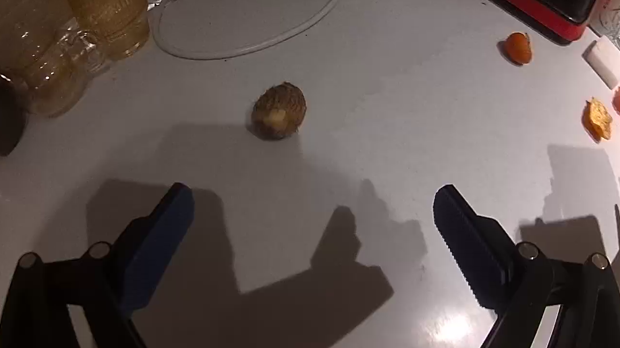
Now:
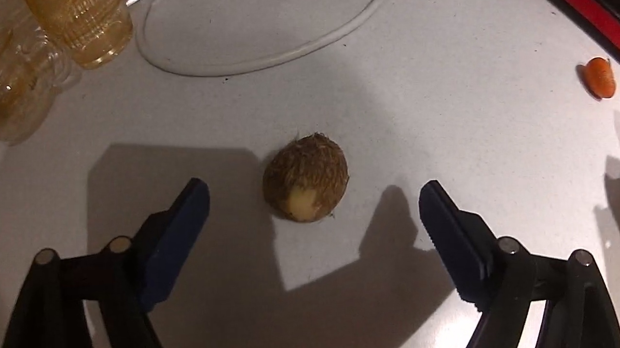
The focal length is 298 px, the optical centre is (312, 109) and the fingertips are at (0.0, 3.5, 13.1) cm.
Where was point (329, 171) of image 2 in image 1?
[293, 100]
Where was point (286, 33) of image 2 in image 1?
[266, 28]
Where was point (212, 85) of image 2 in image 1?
[214, 65]
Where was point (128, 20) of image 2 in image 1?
[146, 24]
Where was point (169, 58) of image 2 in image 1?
[179, 48]
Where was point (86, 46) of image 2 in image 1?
[116, 42]
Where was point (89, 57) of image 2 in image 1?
[119, 50]
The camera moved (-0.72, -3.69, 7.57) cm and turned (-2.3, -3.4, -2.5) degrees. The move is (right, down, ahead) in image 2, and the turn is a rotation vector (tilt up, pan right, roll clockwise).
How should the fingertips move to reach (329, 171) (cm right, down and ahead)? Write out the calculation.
Same point in image 1: (293, 100)
Lens distortion: small
Without the rotation = (293, 100) rotated by (2.3, 3.4, 2.5) degrees = (311, 88)
Parallax in y = 88 - 171 = -83 px
Pixels from centre = 88 - 109 = -21 px
Depth = (focal length × move down - pixels from centre × move ahead) / parallax = (298 × (-3.69) - (-21) × 7.57) / (-83) = (-1099.62 - (-158.97)) / (-83) = -940.65 / (-83) = 11.3 cm
Right of the camera = (x - centre x) × depth / focal length = (329 - 312) × 11.3 / 298 = 0.6 cm
Down from the camera = (y - centre y) × depth / focal length = (171 - 109) × 11.3 / 298 = 2.4 cm
Offset = (right, down, depth) - fingertips = (0.6, 2.4, 11.3) - (0.0, 3.5, 13.1) = (0.6, -1.1, -1.8) cm
Would closing now pinch that exact spot? maybe
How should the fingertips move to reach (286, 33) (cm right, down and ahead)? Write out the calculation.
Same point in image 1: (266, 28)
Lens distortion: too large to triangulate
Depth by eye ≈ 19.2 cm
Right of the camera = (x - centre x) × depth / focal length = (286 - 312) × 19.2 / 298 = -1.7 cm
Down from the camera = (y - centre y) × depth / focal length = (33 - 109) × 19.2 / 298 = -4.9 cm
Offset = (right, down, depth) - fingertips = (-1.7, -4.9, 19.2) - (0.0, 3.5, 13.1) = (-1.7, -8.4, 6.1) cm
Would closing now pinch that exact spot? no
